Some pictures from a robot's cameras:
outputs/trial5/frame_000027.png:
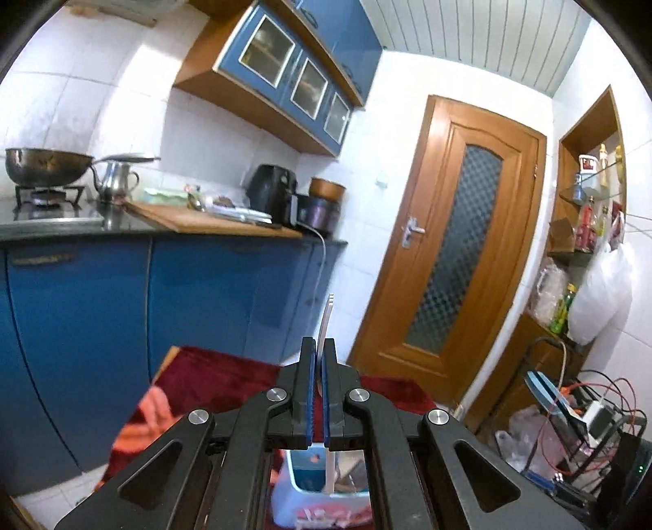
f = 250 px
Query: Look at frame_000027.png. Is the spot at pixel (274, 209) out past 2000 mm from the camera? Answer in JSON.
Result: {"answer": false}
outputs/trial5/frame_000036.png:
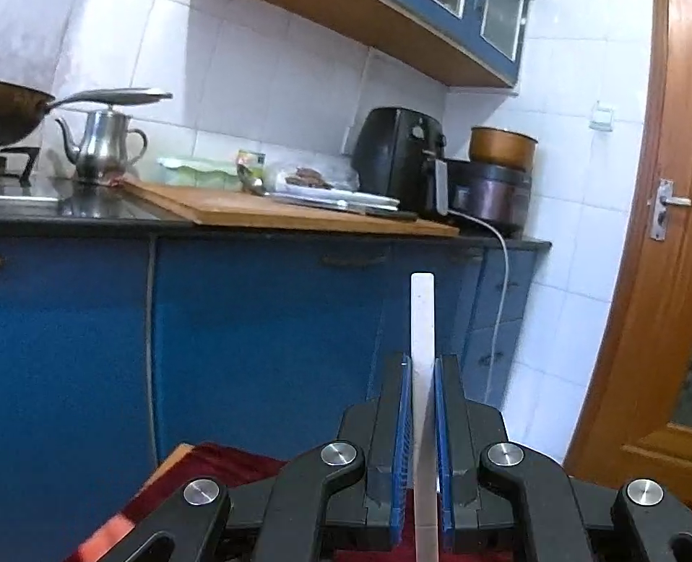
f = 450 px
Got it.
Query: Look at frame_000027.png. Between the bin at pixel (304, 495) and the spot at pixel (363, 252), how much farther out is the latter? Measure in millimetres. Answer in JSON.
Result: {"answer_mm": 1414}
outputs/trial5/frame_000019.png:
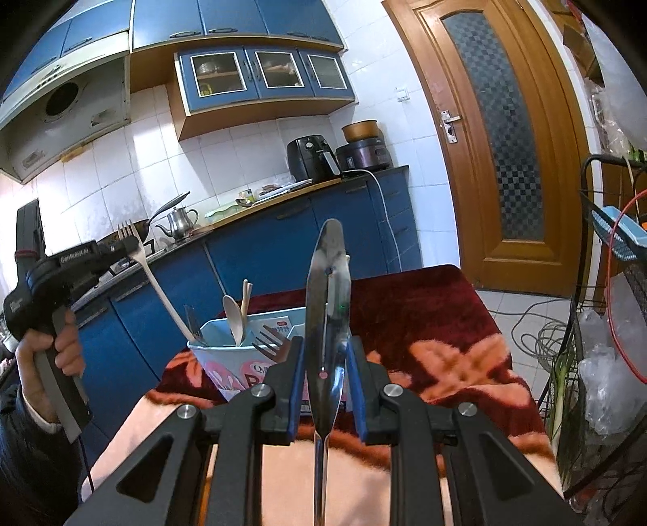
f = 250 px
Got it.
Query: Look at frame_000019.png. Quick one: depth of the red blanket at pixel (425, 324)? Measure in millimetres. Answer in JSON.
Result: {"answer_mm": 337}
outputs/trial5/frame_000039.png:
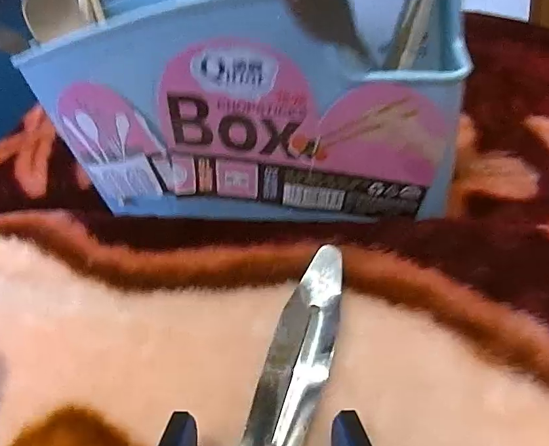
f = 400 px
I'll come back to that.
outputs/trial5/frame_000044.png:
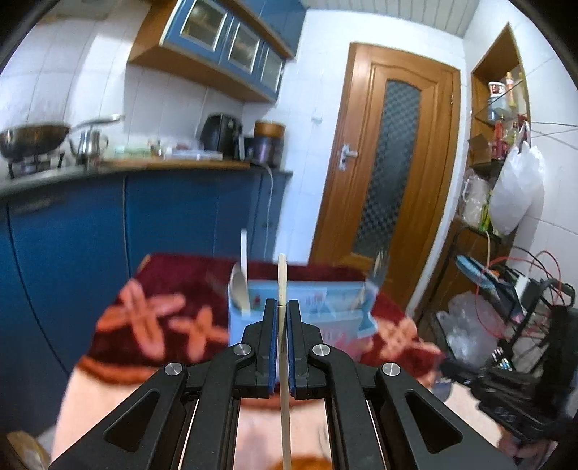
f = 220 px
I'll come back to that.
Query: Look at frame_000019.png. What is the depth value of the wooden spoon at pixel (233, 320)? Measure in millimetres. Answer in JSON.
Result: {"answer_mm": 279}
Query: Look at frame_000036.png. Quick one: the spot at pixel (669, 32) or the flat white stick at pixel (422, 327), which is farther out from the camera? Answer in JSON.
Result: {"answer": "spot at pixel (669, 32)"}
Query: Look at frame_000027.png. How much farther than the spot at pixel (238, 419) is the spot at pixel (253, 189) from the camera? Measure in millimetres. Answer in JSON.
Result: {"answer_mm": 1090}
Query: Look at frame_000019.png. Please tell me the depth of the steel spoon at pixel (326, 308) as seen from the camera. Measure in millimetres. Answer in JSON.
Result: {"answer_mm": 125}
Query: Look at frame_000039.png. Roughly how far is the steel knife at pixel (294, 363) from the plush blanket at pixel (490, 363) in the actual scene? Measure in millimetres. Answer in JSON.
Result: {"answer_mm": 72}
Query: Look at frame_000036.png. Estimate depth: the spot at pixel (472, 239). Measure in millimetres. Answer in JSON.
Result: {"answer_mm": 1024}
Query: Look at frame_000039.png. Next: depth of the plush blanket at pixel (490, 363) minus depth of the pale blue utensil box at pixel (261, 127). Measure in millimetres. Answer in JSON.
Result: {"answer_mm": -31}
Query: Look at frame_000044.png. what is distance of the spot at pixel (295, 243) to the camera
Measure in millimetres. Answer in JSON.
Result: {"answer_mm": 1733}
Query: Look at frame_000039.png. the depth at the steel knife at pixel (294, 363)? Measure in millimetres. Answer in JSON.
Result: {"answer_mm": 133}
